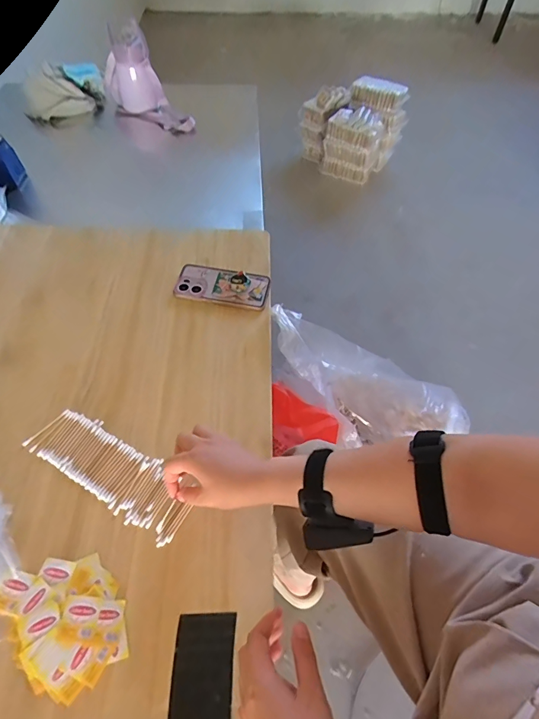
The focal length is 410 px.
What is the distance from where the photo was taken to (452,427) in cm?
100.2

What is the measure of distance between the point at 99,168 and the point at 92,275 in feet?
2.334

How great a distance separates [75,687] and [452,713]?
365 millimetres

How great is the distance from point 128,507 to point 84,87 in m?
1.177

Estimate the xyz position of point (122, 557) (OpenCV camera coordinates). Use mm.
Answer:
(-175, 237, 490)

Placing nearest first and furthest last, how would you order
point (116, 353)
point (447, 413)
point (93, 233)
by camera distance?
point (116, 353)
point (93, 233)
point (447, 413)

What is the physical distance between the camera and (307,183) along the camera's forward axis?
1836 mm

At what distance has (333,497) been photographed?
383mm

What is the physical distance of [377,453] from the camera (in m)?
0.384

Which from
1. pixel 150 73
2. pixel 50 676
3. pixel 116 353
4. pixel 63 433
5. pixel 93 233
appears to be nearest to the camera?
pixel 50 676

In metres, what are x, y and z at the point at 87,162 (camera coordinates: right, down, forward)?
(-0.552, -0.597, 1.242)

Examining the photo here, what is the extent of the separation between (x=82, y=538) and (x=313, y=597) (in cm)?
55.8

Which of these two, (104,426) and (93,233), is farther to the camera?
(93,233)

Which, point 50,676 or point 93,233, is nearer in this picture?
point 50,676

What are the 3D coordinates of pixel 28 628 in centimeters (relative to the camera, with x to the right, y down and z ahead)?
(-26.0, 29.0, 44.2)

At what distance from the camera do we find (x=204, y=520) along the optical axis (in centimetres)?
50.2

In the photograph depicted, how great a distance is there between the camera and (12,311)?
0.668 m

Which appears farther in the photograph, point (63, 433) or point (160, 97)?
point (160, 97)

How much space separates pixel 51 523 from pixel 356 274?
5.856 feet

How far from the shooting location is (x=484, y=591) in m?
0.415

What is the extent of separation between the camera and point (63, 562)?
1.587 ft

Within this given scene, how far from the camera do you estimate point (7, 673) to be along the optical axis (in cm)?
42.7

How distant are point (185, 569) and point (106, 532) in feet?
0.357
